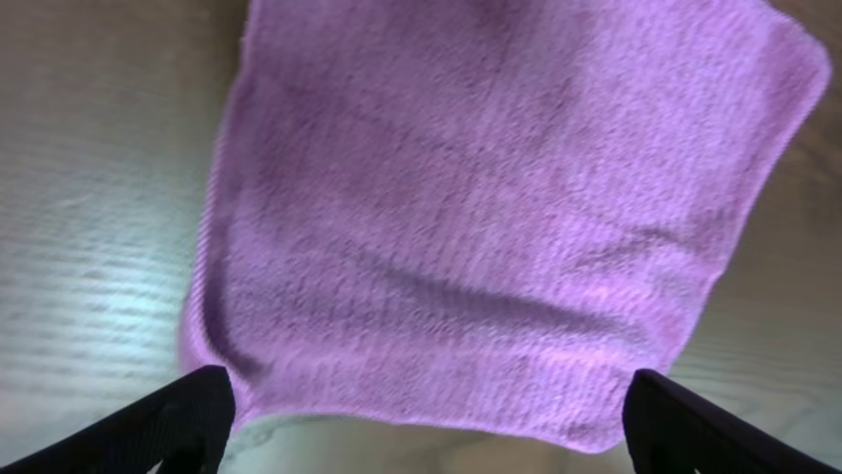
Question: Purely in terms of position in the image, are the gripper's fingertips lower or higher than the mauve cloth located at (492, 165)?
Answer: lower

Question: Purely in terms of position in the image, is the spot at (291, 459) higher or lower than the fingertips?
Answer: lower

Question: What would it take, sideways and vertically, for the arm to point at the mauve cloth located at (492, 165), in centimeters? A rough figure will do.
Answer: 3 centimeters right, then 1 centimeter up

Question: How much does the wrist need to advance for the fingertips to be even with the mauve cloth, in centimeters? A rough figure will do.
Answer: 14 centimeters

